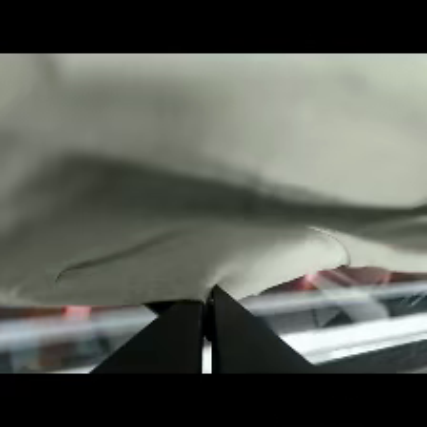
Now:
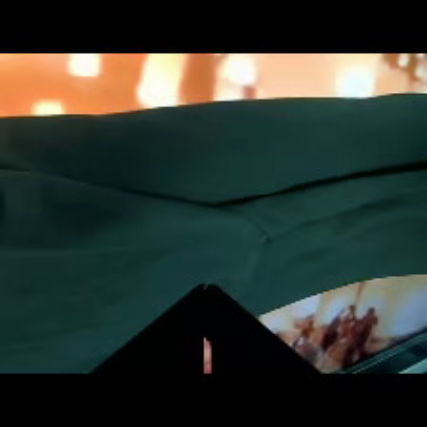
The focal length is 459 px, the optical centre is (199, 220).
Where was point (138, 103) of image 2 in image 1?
out of view
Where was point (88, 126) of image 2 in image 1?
out of view
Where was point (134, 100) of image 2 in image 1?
out of view
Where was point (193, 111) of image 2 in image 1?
out of view
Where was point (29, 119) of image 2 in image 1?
out of view
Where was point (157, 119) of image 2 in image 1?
out of view
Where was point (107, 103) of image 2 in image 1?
out of view
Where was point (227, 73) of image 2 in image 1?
out of view
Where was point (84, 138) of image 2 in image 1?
out of view
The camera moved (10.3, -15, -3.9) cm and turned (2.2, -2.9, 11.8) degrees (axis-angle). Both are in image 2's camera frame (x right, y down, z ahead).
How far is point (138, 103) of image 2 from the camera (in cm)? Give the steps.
Same point in image 1: out of view, so can't triangulate
Depth by eye ~ 27.3 cm
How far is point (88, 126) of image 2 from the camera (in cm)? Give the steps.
Same point in image 1: out of view, so can't triangulate
Depth by eye ~ 25.9 cm
